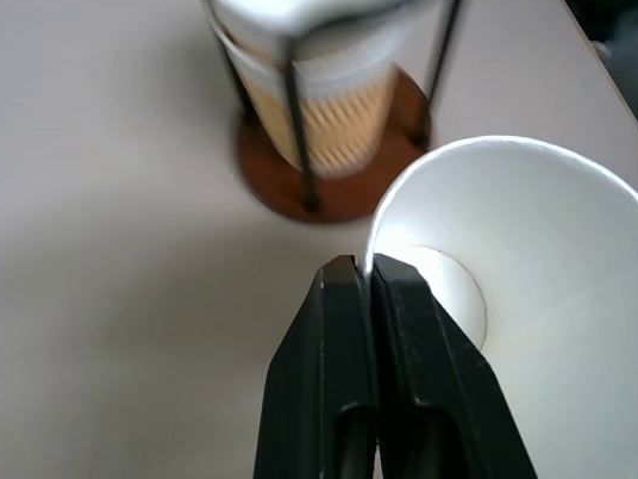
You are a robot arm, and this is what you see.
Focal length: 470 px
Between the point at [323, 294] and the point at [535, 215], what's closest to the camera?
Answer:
The point at [323, 294].
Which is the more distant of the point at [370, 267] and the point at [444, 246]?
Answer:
The point at [444, 246].
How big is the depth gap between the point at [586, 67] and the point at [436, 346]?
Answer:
Roughly 20 centimetres.
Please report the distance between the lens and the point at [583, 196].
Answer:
Roughly 10 centimetres.
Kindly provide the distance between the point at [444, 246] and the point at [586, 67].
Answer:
Roughly 19 centimetres.
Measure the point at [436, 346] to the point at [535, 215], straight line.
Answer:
Roughly 7 centimetres.
